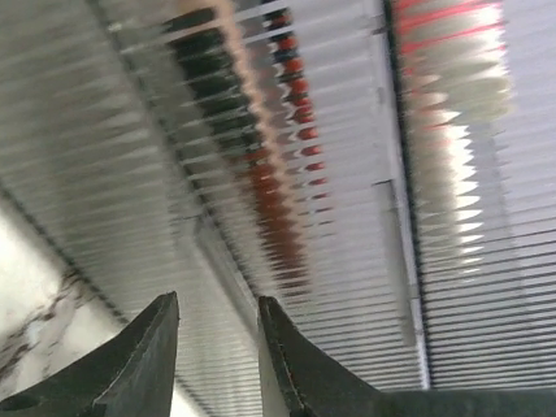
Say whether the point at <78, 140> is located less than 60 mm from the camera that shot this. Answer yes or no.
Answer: no
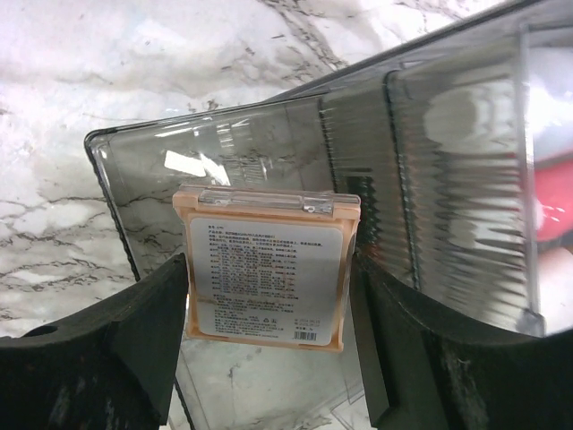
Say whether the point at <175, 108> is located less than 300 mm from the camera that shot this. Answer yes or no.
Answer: yes
